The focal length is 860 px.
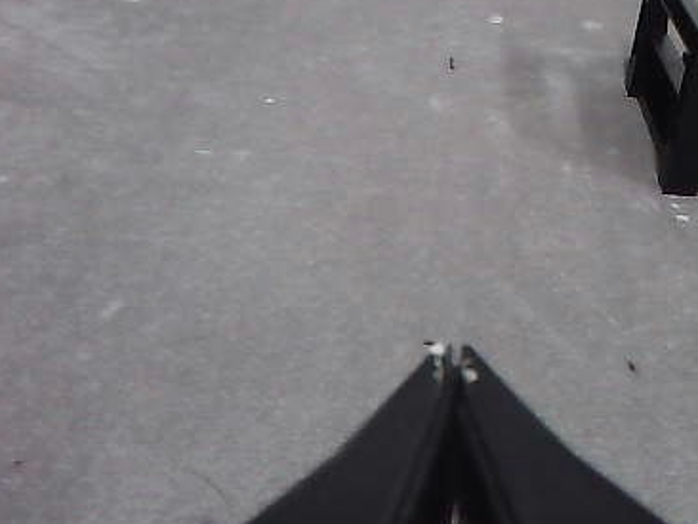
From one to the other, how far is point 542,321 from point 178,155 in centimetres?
18.9

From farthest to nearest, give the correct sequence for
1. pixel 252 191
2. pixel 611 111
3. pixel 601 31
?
pixel 601 31 > pixel 611 111 > pixel 252 191

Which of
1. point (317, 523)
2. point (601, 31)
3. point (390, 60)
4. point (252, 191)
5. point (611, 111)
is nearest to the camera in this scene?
point (317, 523)

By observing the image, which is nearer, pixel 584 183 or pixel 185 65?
pixel 584 183

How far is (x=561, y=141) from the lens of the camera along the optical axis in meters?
0.427

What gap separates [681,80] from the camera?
15.87 inches

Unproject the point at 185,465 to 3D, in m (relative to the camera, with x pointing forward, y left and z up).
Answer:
(0.267, 0.047, -0.059)

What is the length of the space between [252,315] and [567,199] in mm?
155

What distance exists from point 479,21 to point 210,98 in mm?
200

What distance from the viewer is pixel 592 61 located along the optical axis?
1.661ft

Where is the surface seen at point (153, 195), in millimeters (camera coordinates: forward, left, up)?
(382, 83, 29)

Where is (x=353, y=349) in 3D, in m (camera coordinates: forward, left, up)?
(0.305, -0.002, -0.030)

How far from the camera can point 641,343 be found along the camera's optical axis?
1.012ft

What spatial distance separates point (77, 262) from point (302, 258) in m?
0.083

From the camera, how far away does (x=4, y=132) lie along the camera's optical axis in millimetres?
422

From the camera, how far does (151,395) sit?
0.289 metres

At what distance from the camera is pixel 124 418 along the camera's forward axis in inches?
11.09

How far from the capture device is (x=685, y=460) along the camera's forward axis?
0.267 m

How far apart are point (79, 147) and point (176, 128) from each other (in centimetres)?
4.4

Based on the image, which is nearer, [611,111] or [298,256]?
[298,256]

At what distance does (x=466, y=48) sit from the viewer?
1.700 feet

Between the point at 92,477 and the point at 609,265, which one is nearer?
the point at 92,477

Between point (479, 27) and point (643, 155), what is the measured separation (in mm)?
175
